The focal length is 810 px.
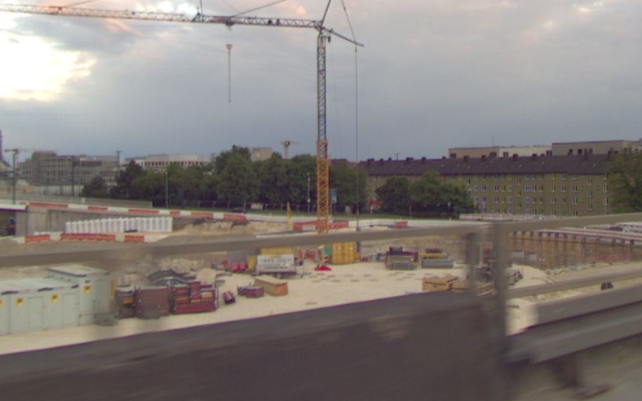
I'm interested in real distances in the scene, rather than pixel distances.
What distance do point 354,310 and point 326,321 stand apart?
7148 mm

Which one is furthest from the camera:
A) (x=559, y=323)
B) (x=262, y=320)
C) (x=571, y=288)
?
(x=571, y=288)

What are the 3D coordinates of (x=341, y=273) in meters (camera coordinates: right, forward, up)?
(1.85, 76.26, -6.60)

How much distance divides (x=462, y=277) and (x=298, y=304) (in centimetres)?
1975

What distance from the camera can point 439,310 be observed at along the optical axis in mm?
53507

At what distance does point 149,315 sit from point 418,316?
2005cm

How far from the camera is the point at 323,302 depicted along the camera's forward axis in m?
59.8

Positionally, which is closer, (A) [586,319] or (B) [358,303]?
(A) [586,319]

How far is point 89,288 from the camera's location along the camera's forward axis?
188ft

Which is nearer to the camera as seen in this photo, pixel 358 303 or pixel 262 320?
pixel 262 320

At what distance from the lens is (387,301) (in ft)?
197

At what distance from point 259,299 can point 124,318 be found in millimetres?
10486

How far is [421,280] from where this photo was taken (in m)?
70.9

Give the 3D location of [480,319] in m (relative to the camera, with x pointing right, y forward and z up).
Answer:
(10.27, 53.52, -7.50)

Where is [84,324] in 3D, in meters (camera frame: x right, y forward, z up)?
(-16.76, 56.98, -8.49)

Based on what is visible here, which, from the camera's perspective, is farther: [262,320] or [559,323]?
[559,323]

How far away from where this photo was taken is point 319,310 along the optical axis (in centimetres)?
5625

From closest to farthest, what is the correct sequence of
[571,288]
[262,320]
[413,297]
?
1. [262,320]
2. [413,297]
3. [571,288]

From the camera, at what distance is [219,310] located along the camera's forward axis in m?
62.4

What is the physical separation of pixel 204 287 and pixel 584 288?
3524cm

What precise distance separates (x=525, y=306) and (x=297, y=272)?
2163cm

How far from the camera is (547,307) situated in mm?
60996

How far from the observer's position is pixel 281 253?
7520 centimetres
